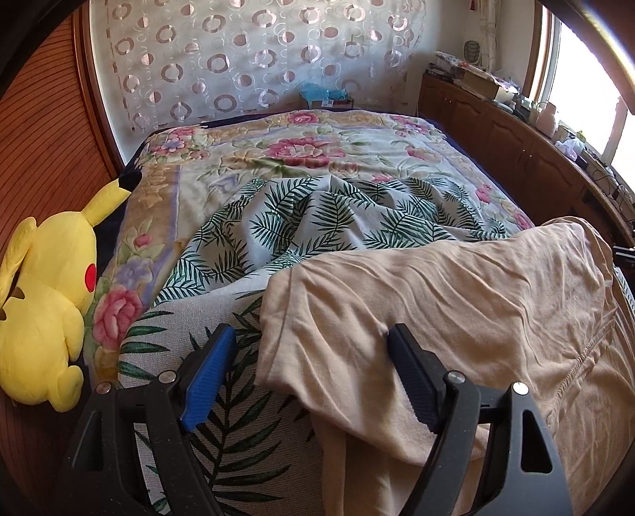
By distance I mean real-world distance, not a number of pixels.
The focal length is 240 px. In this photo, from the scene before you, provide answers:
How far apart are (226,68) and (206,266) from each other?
4.962 ft

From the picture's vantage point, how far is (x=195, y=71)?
1078 millimetres

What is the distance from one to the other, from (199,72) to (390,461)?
1.856 m

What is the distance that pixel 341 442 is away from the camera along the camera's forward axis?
0.262 ft

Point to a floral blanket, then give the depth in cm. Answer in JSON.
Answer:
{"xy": [302, 151], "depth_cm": 75.8}

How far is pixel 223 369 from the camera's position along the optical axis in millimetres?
94

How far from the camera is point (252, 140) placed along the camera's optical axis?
2.686 ft

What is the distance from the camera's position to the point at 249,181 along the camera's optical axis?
0.628m

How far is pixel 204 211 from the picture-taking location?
54.0cm

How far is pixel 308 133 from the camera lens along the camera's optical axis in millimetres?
850

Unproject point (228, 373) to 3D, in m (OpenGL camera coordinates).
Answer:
(-0.039, -0.050, -0.103)

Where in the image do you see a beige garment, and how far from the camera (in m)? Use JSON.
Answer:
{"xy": [457, 286], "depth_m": 0.129}

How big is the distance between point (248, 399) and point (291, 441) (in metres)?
0.028

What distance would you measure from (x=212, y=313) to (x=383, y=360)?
0.089 m

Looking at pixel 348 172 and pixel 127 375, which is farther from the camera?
pixel 348 172

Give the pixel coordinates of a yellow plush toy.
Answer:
[44, 310]

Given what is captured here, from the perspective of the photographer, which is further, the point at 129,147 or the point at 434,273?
the point at 129,147

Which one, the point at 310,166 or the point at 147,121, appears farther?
the point at 147,121

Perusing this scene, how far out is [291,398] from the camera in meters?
0.099

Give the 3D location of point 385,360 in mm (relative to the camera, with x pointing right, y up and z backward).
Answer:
(33, -41, -101)

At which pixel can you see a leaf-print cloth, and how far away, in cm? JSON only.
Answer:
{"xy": [318, 222], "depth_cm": 41.7}
